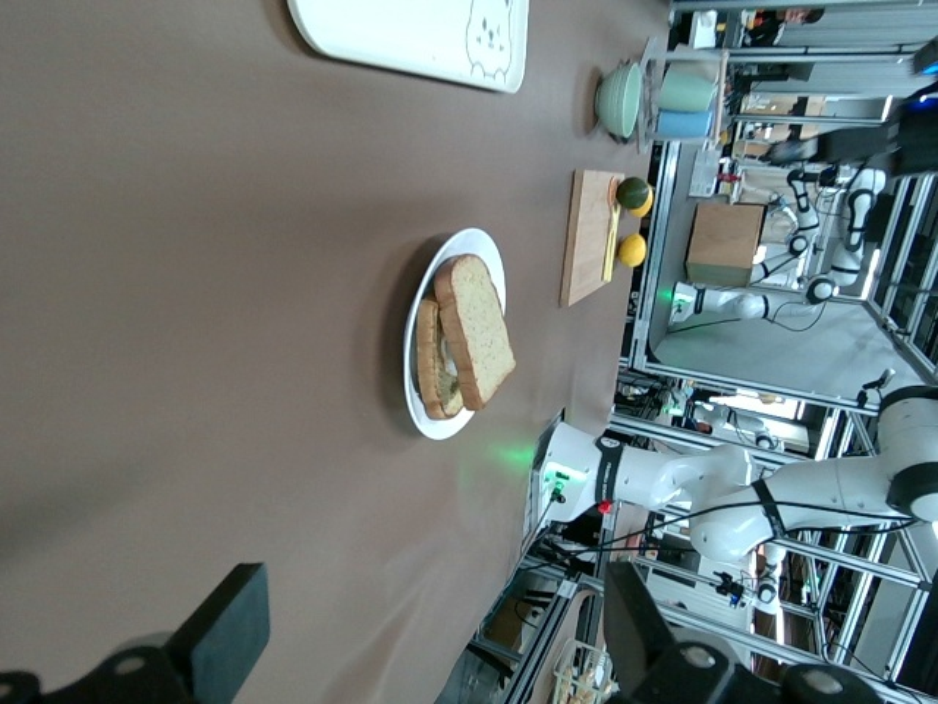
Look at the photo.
Q: In this wrist-cam shot, should you move up or down to point straight at the slice at [471, 308]?
A: Up
Q: For alignment with the slice at [471, 308], what lateral step should the arm take?
A: Right: 0.7 cm
Q: How much more forward travel do the fingers need to be level with the slice at [471, 308]?
A: 39.3 cm
